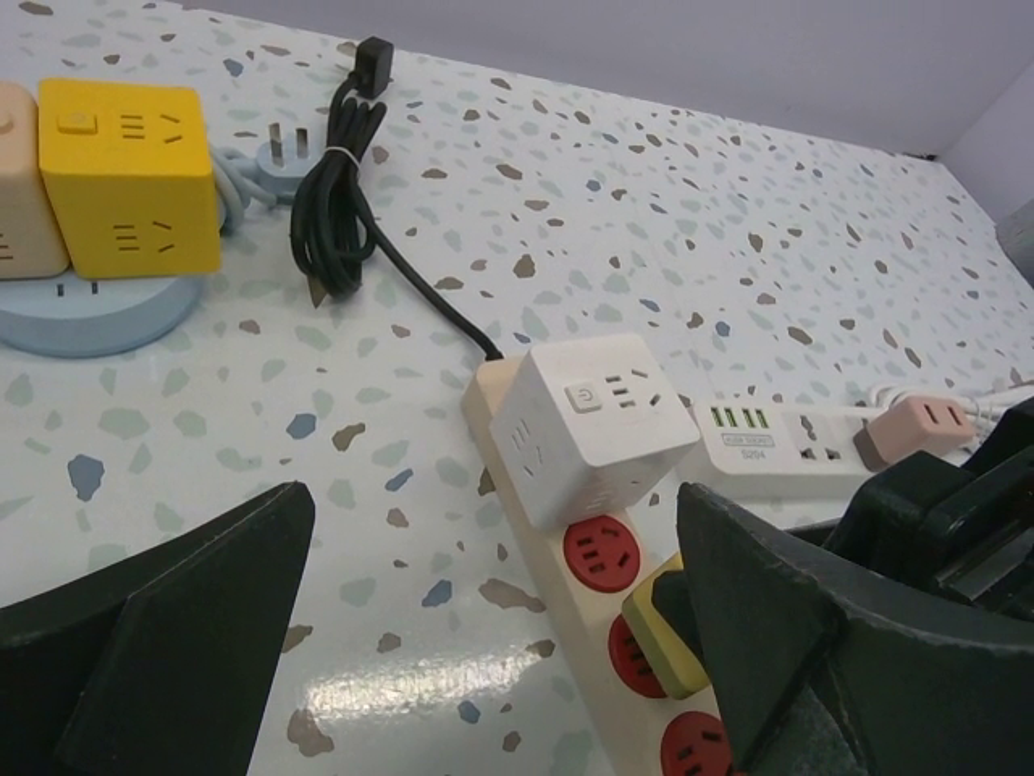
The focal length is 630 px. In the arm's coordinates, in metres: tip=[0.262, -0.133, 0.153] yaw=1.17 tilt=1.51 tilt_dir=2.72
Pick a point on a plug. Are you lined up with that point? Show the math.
Plug: pixel (375, 55)
Where the gripper would land if it went straight down: (401, 661)
Gap right in the image ≈ -0.071 m
Gap up in the image ≈ 0.397 m
Image right, in the arm's axes = (cos(yaw), sin(yaw)) = (cos(1.17), sin(1.17)) = (0.390, 0.921)
Image up, in the arm's axes = (-sin(yaw), cos(yaw)) = (-0.921, 0.390)
Move = gap right × image right + gap up × image up = -0.071 × (0.390, 0.921) + 0.397 × (-0.921, 0.390) = (-0.393, 0.089) m
New position = tip + move = (0.262, -0.133) + (-0.393, 0.089) = (-0.131, -0.044) m
Length of the move = √((-0.393)² + 0.089²) = 0.403 m
Lined up (within 0.02 m)? 0.403 ≥ 0.02, so no
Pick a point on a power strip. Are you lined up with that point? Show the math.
Power strip: pixel (760, 451)
Where the gripper would land if it went straight down: (401, 661)
Gap right in the image ≈ 0.179 m
Gap up in the image ≈ 0.115 m
Image right, in the arm's axes = (cos(yaw), sin(yaw)) = (cos(1.17), sin(1.17)) = (0.390, 0.921)
Image up, in the arm's axes = (-sin(yaw), cos(yaw)) = (-0.921, 0.390)
Move = gap right × image right + gap up × image up = 0.179 × (0.390, 0.921) + 0.115 × (-0.921, 0.390) = (-0.036, 0.210) m
New position = tip + move = (0.262, -0.133) + (-0.036, 0.210) = (0.226, 0.077) m
Length of the move = √((-0.036)² + 0.210²) = 0.213 m
Lined up (within 0.02 m)? 0.213 ≥ 0.02, so no
